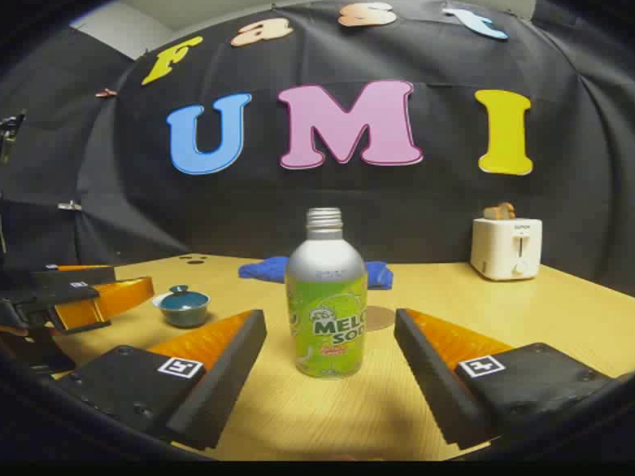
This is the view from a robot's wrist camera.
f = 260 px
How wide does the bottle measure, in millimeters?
63 millimeters
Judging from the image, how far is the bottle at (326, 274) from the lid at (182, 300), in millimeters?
252 millimeters
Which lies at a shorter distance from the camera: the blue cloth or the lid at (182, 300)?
The lid
